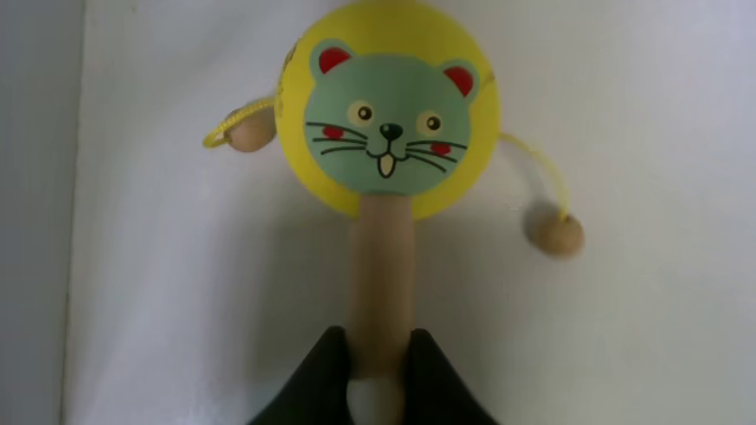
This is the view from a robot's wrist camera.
how far is the cat-face rattle away from the gripper tips
Answer: approximately 0.057m
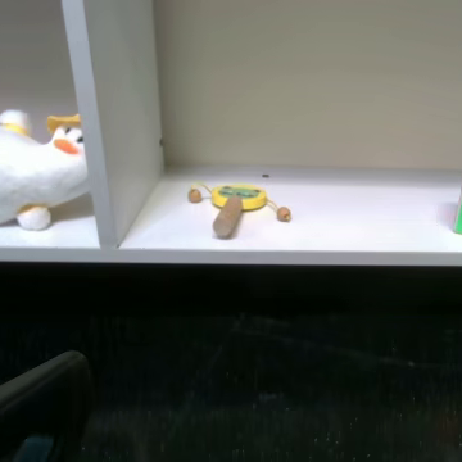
how far is the wooden handle at (230, 213) away from the gripper tips
Answer: approximately 0.263m
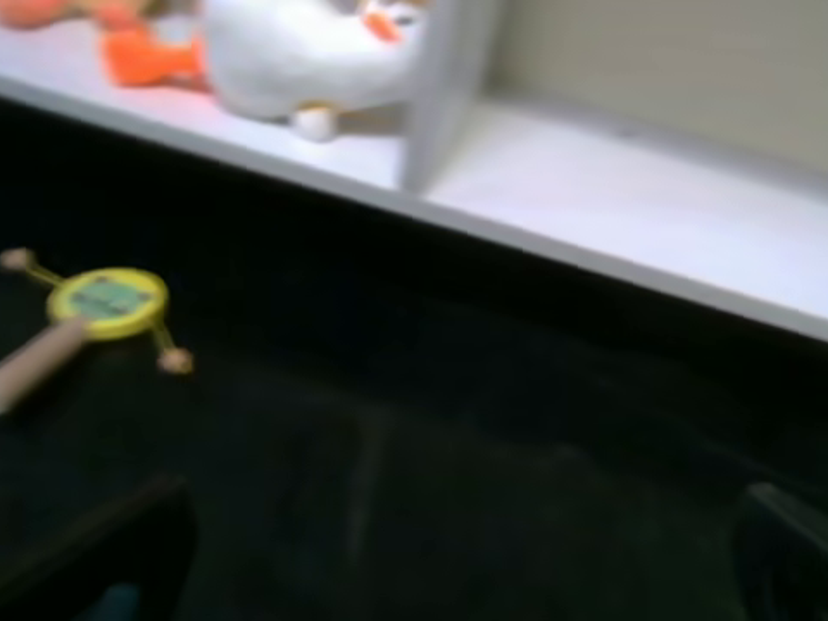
how far is the wooden handle away from the gripper tips
Answer: approximately 0.247m
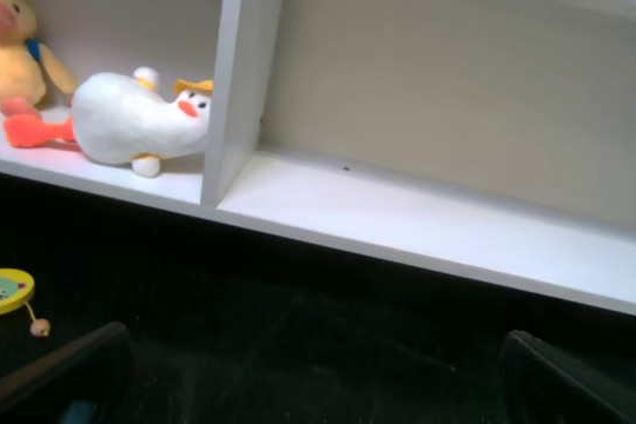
how far is the white duck plush away from the gripper tips
Answer: approximately 0.275m
